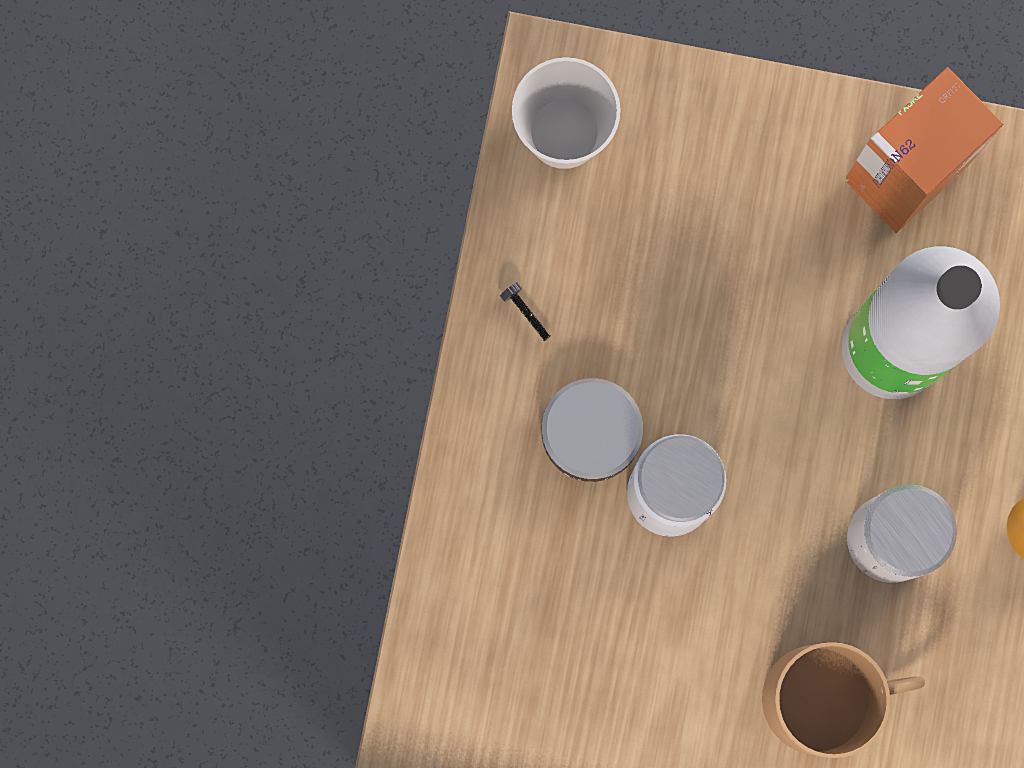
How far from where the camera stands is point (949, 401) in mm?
1997

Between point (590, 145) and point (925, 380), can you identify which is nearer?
point (925, 380)

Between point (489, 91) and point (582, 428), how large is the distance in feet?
3.479

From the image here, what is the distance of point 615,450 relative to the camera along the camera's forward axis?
1957mm

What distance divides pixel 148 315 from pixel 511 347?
1004 millimetres

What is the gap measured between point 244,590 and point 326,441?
0.207 m

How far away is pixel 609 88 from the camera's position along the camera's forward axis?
1.956 metres

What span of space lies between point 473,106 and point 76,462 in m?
0.661

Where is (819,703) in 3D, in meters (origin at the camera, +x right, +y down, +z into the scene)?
(0.257, 0.267, 1.960)

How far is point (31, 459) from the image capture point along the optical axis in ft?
9.442

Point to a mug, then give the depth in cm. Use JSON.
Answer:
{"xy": [829, 699], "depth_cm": 196.0}

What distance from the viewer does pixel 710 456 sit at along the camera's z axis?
1844 mm

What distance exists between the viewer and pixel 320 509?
2868mm

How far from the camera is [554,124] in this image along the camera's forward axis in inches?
79.73

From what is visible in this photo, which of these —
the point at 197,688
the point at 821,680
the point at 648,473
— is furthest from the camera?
the point at 197,688

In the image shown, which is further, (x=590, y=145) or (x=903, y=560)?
(x=590, y=145)

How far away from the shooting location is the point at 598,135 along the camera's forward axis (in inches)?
79.46

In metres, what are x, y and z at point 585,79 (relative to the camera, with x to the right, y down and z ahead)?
(0.062, -0.257, 1.980)

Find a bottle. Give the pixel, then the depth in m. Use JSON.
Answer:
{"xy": [921, 322], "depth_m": 1.740}
